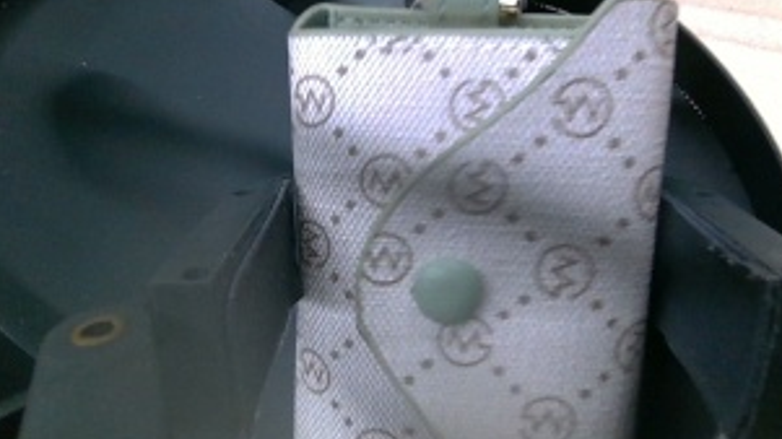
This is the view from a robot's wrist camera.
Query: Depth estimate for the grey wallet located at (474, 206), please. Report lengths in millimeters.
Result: Roughly 80mm.
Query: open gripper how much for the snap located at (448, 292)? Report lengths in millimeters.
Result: That'd be about 10mm.
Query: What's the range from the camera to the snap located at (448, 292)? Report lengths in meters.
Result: About 0.082m.
